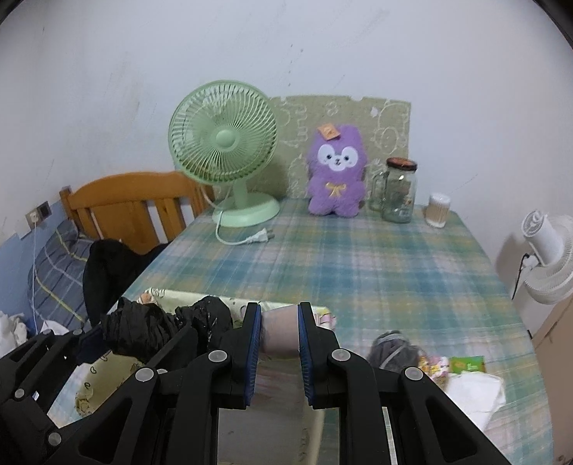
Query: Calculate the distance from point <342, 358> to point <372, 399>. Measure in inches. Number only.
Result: 0.8
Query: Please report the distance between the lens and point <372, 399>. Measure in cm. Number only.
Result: 5.3
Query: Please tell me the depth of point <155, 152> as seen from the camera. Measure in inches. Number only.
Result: 26.2
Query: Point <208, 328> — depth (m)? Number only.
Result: 0.149
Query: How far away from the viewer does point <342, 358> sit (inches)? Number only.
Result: 2.9
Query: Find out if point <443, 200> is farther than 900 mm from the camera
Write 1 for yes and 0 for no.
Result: 0
